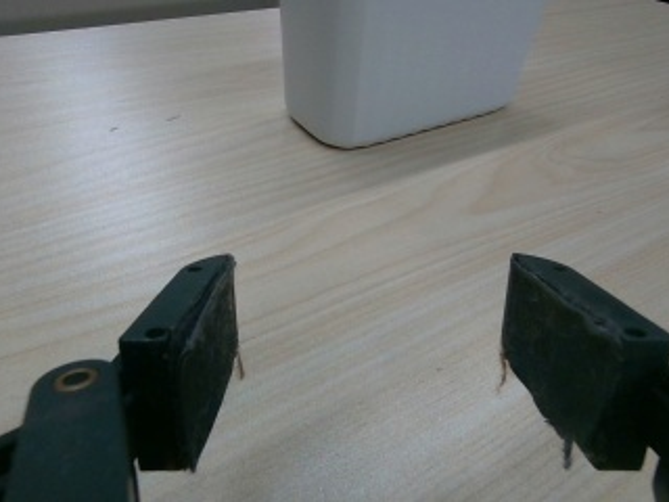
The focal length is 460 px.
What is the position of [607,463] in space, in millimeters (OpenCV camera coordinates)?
(42, 33, 69)

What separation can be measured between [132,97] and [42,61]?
0.100 meters

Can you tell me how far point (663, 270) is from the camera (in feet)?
0.608

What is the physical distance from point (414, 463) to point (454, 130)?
20.4 cm

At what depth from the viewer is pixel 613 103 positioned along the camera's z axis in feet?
1.032

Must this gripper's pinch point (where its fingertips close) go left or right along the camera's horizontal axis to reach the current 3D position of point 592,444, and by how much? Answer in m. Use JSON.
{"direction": "right", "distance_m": 0.030}

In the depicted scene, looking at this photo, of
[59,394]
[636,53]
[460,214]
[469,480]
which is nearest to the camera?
[59,394]

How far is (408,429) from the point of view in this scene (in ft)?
0.423

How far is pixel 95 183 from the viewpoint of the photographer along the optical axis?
213mm

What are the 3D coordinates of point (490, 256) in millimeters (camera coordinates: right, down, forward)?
(64, 2, 187)

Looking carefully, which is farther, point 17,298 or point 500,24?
point 500,24

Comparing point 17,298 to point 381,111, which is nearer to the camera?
point 17,298

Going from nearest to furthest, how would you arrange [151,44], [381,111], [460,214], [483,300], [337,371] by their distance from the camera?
[337,371]
[483,300]
[460,214]
[381,111]
[151,44]

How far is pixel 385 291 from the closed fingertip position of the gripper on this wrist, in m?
0.057

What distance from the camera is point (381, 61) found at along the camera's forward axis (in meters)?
0.216

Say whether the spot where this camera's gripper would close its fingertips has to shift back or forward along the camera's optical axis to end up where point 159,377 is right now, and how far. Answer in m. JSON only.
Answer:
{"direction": "back", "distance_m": 0.046}

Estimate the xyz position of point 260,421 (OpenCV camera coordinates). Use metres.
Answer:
(-0.021, 0.048, 0.129)

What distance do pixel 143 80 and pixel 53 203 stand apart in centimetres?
14.4

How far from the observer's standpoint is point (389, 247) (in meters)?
0.188

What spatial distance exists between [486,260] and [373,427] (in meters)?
0.089

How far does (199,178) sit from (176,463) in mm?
168

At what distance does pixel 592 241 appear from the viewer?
7.79 inches

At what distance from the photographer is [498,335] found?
156 mm

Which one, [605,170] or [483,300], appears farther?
[605,170]

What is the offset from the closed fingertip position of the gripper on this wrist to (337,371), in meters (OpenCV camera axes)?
(-0.009, 0.030, 0.029)

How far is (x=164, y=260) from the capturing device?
17.6cm

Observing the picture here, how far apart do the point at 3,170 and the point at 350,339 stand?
0.190m
